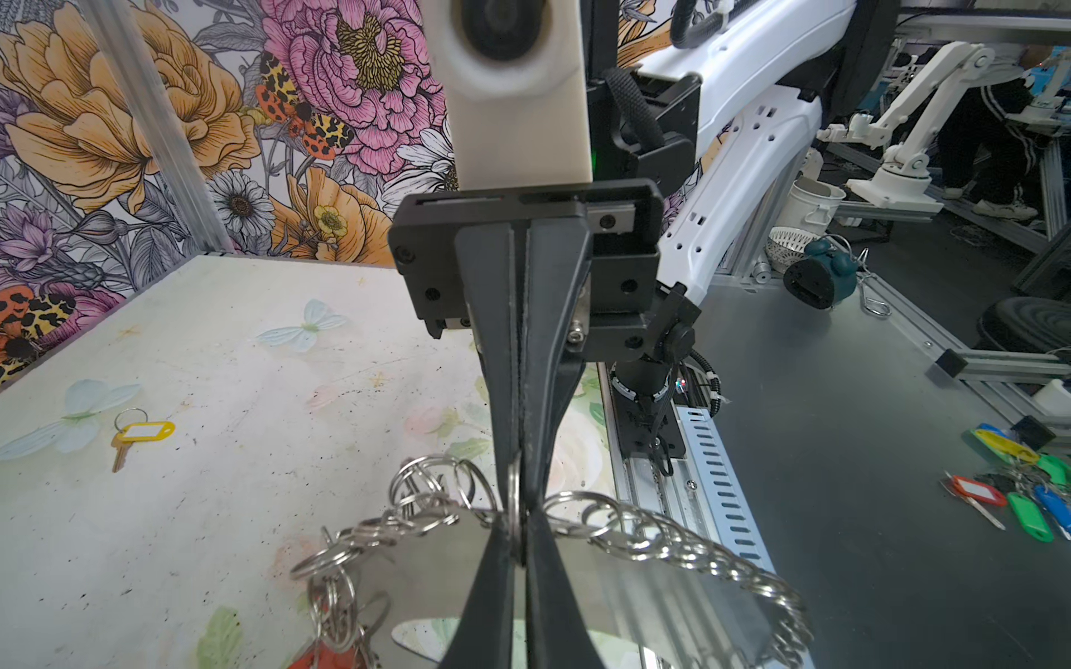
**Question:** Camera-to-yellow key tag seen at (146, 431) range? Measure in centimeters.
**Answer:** 40.6

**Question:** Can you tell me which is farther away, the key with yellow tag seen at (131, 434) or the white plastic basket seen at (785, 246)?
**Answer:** white plastic basket

